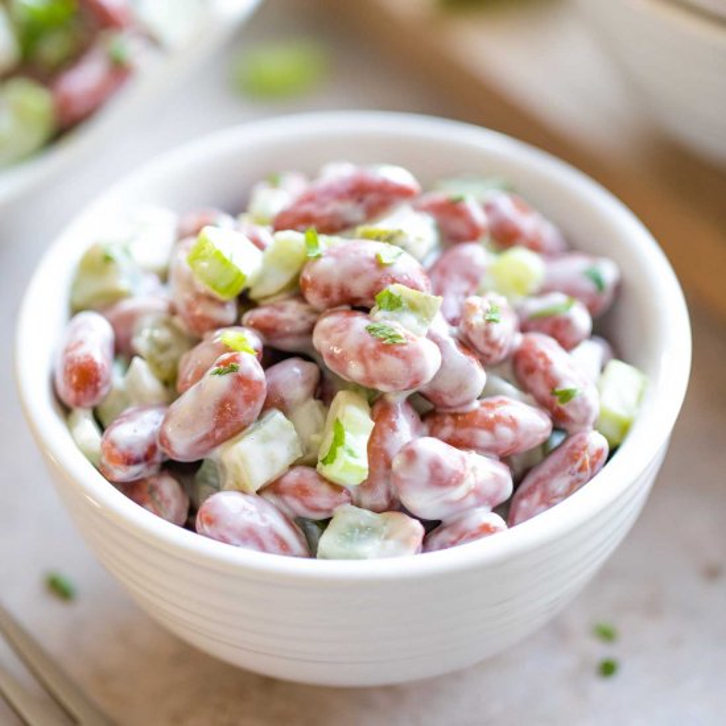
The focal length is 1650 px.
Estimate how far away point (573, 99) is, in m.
0.347
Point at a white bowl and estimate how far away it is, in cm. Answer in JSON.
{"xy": [407, 588], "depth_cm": 21.7}
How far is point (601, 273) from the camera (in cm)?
26.3
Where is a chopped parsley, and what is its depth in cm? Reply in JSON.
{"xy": [335, 442], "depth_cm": 22.9}
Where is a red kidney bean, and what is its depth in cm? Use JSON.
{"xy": [347, 199], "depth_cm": 26.0}
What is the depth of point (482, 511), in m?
0.230
